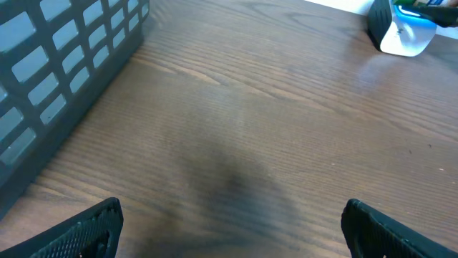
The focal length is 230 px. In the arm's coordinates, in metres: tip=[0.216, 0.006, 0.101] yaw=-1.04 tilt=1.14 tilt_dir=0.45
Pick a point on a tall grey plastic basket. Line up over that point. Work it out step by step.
Tall grey plastic basket: at (70, 39)
Going straight down, the gripper lands: below the image
Gap right in the image ~ -0.118 m
Gap up in the image ~ 0.125 m
Image right, in the arm's axes = (cos(yaw), sin(yaw)) = (cos(-1.04), sin(-1.04)) = (0.506, -0.862)
Image up, in the arm's axes = (-sin(yaw), cos(yaw)) = (0.862, 0.506)
Move = gap right * image right + gap up * image up = -0.118 * (0.506, -0.862) + 0.125 * (0.862, 0.506) = (0.048, 0.165) m
Target = tip + move = (0.216, 0.006) + (0.048, 0.165) = (0.264, 0.171) m
Length of the move = sqrt(0.048**2 + 0.165**2) = 0.172 m
Lined up before moving (within 0.02 m)? 0.172 >= 0.02, so no
